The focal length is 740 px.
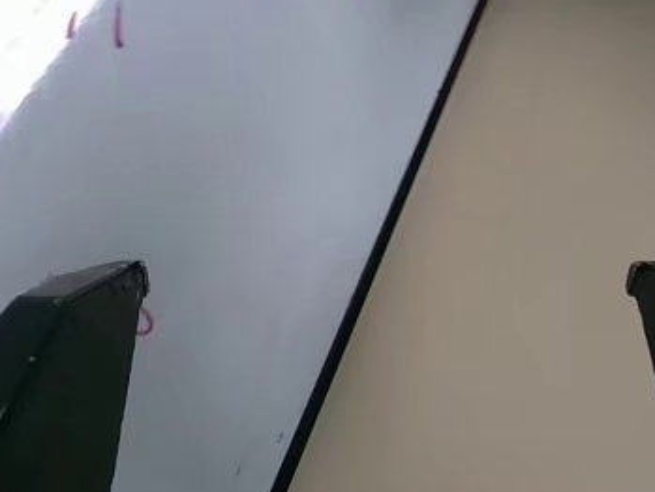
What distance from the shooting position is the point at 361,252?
0.223 m

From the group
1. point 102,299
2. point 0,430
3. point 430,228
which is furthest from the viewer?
point 430,228

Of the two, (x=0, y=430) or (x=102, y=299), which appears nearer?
(x=0, y=430)

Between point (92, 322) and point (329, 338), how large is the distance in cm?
13.2

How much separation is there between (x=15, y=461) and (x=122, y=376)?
0.104 feet

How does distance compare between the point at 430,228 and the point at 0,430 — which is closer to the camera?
the point at 0,430

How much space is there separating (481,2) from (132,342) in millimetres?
224

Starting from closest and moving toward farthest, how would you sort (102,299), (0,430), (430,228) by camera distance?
(0,430) → (102,299) → (430,228)

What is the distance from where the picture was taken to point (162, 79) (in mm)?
198

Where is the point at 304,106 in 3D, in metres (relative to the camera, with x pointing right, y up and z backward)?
(-0.007, 0.042, -0.222)

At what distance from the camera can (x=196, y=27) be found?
208mm

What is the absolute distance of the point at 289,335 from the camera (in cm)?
20.3

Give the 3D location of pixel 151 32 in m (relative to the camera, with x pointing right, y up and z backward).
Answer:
(-0.048, 0.058, -0.200)

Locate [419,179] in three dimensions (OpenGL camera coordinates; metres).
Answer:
(0.030, 0.022, -0.244)

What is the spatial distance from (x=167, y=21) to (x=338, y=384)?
0.365 feet

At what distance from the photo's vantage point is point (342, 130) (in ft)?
0.749

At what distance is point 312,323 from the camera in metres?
0.208

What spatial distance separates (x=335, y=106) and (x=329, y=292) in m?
0.059

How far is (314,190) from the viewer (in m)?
0.218

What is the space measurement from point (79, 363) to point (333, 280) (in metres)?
0.141

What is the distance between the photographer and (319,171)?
0.220m

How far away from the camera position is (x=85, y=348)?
0.079 m
